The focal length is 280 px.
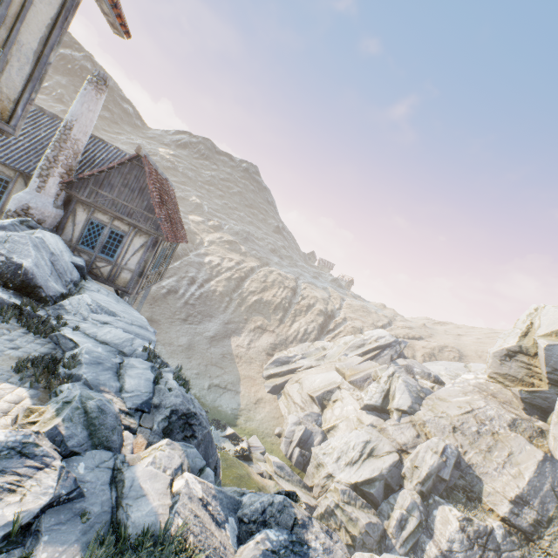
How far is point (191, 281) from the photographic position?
41.4 metres

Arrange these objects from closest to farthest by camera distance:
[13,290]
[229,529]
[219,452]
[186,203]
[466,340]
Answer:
1. [229,529]
2. [13,290]
3. [219,452]
4. [466,340]
5. [186,203]

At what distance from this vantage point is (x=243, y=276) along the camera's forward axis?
166 feet

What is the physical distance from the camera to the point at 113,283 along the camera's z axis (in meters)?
12.7

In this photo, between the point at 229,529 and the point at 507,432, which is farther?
the point at 507,432

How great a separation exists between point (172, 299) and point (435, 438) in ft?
104

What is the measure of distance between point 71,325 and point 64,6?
22.4ft

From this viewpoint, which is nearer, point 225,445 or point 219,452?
point 219,452

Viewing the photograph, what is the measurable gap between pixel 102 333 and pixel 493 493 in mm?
23470

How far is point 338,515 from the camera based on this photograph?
634 inches

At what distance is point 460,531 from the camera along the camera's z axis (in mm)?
15914

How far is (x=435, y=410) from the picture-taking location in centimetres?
2327

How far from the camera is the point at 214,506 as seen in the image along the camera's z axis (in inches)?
169

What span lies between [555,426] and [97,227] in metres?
30.2

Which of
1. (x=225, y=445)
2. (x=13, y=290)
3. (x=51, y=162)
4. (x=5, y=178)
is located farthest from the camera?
(x=225, y=445)

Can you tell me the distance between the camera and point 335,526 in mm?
15992

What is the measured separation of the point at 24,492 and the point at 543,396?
29543 mm

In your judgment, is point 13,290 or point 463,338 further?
point 463,338

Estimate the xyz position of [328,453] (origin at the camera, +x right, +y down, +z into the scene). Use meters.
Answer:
(3.69, 13.11, 20.92)

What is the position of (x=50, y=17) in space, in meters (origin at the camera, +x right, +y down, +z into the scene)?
(-3.86, -4.41, 4.71)

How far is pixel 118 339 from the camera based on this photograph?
767cm

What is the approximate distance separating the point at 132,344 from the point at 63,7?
23.3ft

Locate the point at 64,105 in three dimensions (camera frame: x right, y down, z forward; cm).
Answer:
(-5711, -4641, 7444)
